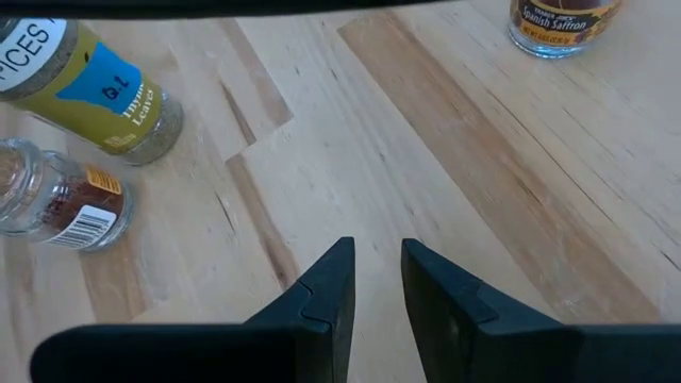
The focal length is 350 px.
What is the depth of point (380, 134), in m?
0.16
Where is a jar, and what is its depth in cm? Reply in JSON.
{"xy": [65, 200], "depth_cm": 14.7}
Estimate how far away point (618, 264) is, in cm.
12.7
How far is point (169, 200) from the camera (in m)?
0.18
